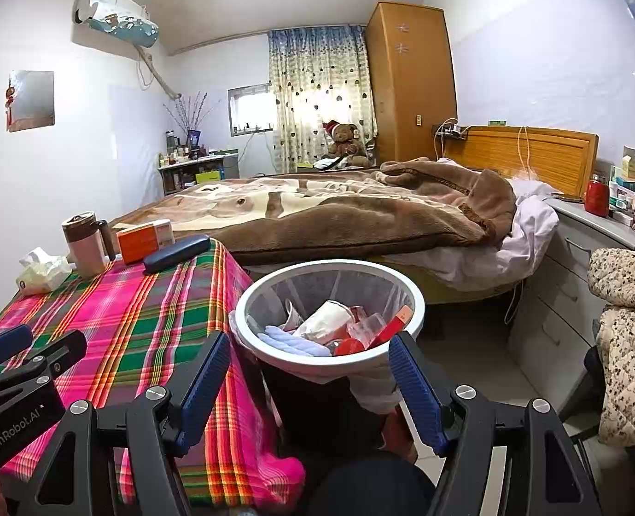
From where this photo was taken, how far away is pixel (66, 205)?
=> 1.23 meters
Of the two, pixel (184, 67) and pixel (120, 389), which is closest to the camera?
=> pixel (120, 389)
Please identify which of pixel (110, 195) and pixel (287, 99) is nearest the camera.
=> pixel (110, 195)
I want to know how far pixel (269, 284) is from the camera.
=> 0.42 meters
